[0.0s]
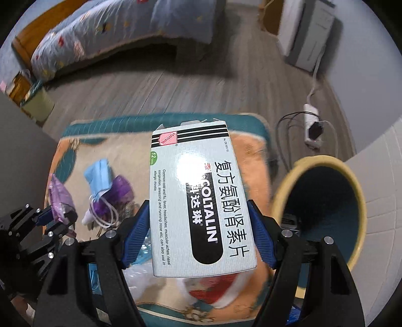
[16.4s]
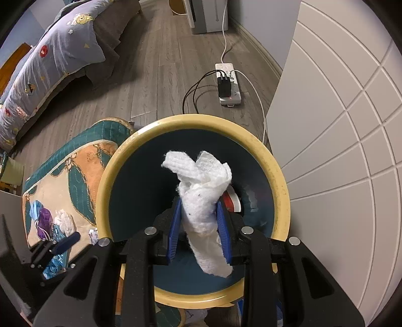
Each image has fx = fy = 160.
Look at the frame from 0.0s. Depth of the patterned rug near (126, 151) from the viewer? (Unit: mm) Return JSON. {"result_mm": 273}
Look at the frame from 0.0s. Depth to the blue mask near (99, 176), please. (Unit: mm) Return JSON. {"result_mm": 218}
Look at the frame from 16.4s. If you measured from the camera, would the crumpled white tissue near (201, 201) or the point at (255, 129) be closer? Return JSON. {"result": "crumpled white tissue near (201, 201)"}
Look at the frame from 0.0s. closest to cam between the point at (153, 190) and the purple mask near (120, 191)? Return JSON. {"result": "point at (153, 190)"}
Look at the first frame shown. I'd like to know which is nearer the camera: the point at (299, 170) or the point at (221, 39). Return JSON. {"result": "point at (299, 170)"}
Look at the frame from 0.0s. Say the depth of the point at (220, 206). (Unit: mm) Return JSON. {"result_mm": 101}
